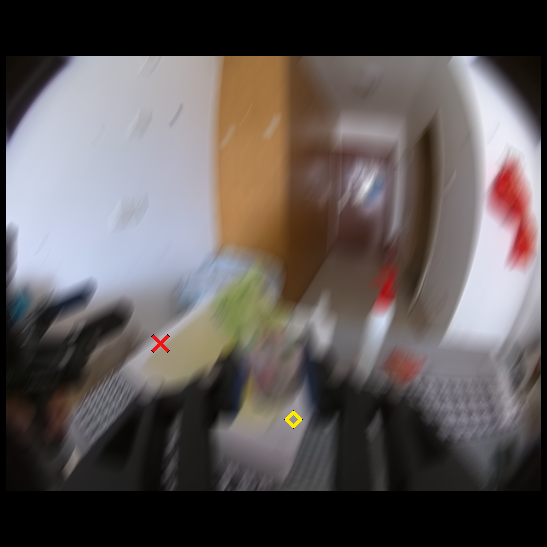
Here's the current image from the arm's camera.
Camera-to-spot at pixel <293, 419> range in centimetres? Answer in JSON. {"value_cm": 12.5}
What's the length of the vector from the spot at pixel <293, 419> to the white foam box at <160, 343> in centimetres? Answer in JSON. {"value_cm": 15.7}
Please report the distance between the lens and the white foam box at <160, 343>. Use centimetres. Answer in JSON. {"value_cm": 19.2}
